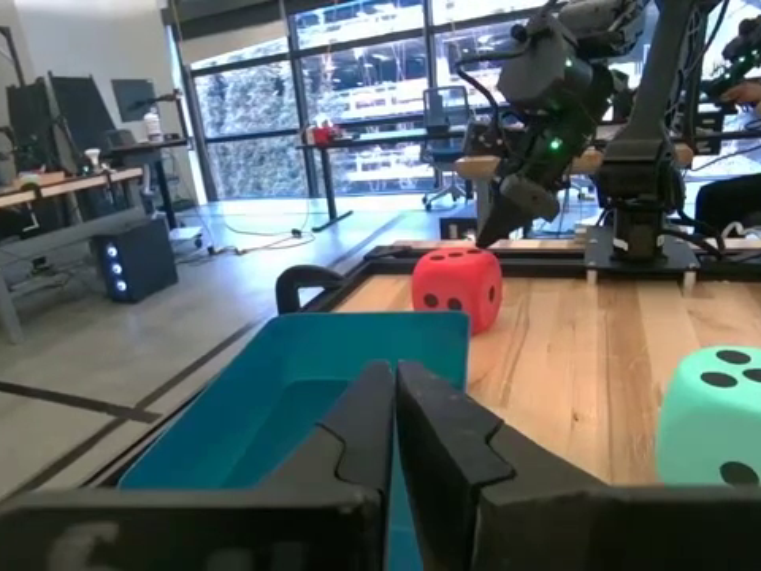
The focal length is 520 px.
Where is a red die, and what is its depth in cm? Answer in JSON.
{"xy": [458, 272], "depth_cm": 53.7}
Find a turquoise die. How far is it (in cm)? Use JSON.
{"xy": [757, 410], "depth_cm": 25.9}
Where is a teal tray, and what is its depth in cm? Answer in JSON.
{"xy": [249, 419], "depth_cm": 42.8}
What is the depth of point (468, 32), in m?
4.14
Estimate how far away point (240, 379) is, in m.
0.42
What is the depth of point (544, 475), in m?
0.06
